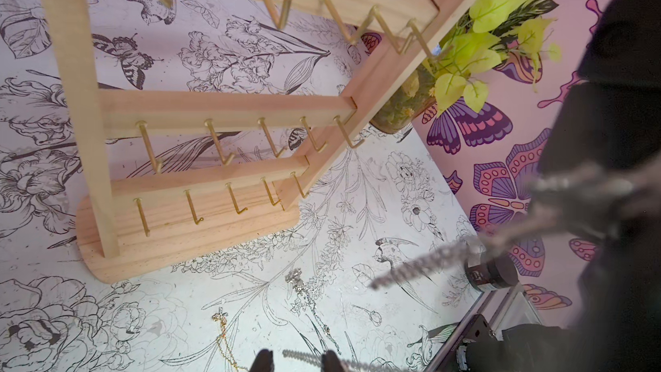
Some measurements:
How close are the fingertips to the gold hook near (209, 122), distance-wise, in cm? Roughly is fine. 14 centimetres
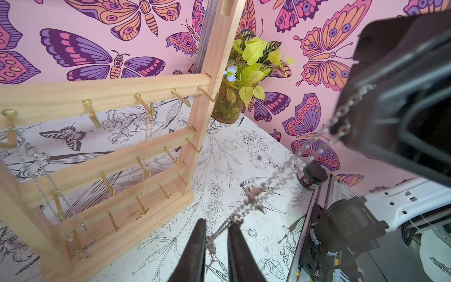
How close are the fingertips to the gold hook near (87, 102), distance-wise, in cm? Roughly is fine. 14 centimetres
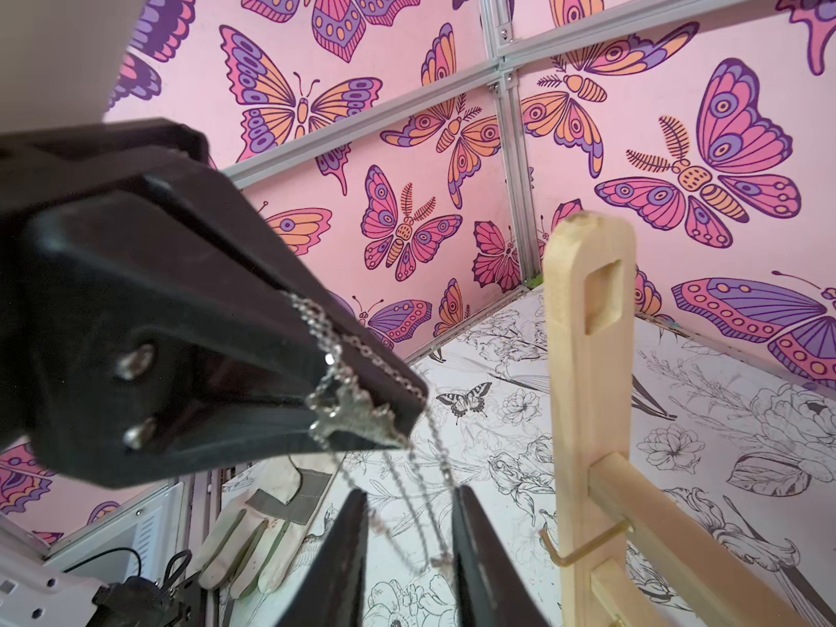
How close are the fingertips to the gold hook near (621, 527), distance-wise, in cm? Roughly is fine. 10 centimetres
